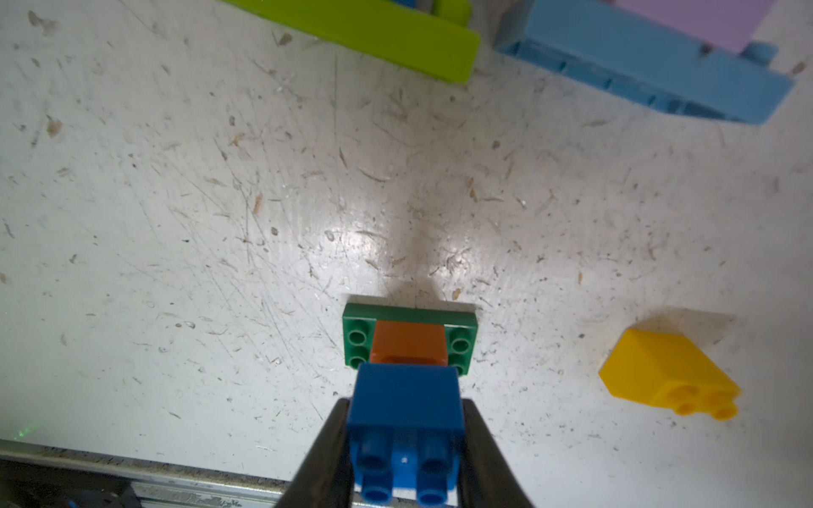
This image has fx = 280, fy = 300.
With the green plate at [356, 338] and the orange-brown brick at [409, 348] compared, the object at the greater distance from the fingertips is the green plate.
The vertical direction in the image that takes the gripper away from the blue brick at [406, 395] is down.
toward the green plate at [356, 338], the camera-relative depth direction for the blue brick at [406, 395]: farther
